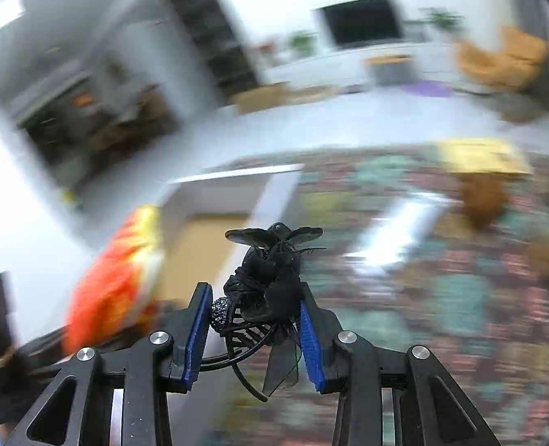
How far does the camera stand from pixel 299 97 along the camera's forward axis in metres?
2.490

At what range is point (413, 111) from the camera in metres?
1.669

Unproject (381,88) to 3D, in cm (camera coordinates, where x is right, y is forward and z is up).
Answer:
(112.6, 217.3, 136.1)

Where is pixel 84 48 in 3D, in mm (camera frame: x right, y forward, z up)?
(-2818, 2337, 2734)

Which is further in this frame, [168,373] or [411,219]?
[411,219]

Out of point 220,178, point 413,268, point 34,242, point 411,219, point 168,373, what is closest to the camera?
point 168,373

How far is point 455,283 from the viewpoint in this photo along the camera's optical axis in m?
0.275

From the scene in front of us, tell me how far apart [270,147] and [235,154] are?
33.7cm

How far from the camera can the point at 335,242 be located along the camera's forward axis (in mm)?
408

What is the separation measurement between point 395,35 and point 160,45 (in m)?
3.282

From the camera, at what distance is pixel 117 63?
277.6 centimetres

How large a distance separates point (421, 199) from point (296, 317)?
39.0cm

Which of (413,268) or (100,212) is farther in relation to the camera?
(100,212)

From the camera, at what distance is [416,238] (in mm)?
350

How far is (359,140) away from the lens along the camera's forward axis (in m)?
1.641

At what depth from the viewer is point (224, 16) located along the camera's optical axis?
2.334 metres

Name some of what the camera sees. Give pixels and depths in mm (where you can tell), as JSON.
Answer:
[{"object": "brown plush", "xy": [482, 199]}, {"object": "black hair accessory", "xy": [270, 281], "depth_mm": 127}]

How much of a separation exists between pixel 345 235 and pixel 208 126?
10.291 feet
